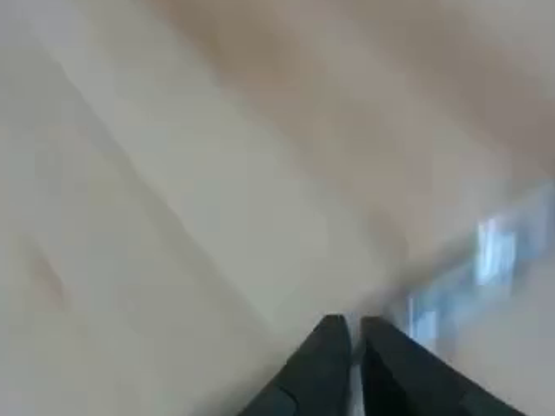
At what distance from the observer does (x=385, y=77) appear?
181mm

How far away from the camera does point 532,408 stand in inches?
5.42

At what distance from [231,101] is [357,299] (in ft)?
0.273

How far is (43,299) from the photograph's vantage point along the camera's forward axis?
18.4 cm

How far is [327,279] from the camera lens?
0.163 meters

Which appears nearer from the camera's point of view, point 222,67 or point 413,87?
point 413,87

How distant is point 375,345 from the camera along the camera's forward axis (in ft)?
0.283

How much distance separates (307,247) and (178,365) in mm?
54

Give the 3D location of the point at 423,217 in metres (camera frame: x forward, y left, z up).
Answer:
(0.162, -0.045, -0.003)

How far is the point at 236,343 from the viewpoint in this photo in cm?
16.3

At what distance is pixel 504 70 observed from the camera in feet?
0.562

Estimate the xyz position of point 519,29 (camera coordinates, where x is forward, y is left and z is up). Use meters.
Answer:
(0.175, -0.080, 0.059)

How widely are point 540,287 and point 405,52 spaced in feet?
0.291

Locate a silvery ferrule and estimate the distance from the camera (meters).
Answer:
(501, 242), 0.154 meters

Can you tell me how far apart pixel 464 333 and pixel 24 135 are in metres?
0.174

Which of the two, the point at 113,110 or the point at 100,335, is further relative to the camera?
the point at 113,110

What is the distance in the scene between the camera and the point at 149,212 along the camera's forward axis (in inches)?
7.29

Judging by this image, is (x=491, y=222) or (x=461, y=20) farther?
(x=461, y=20)
